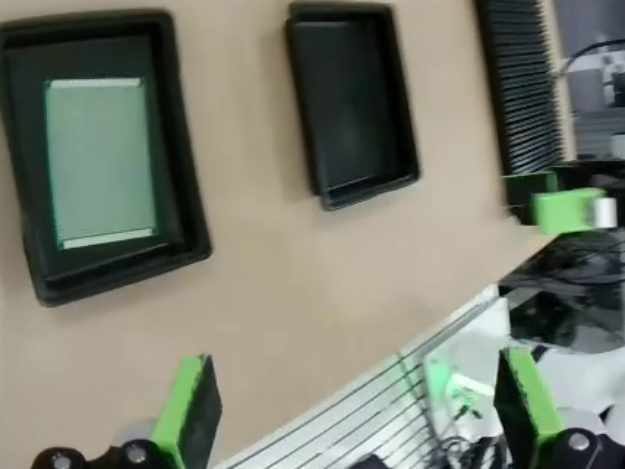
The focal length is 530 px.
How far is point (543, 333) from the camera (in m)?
2.42
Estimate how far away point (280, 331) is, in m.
0.47
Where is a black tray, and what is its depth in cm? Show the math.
Location: (343, 43)
Endpoints: (336, 4), (368, 196)
Apparent span = sqrt((368 - 336)^2 + (196 - 4)^2) = 195 px
Actual span ≈ 18.7 cm
Depth = focal length * actual span / apparent span = 530 * 18.7 / 195 = 50.8 cm
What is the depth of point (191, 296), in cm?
40.7
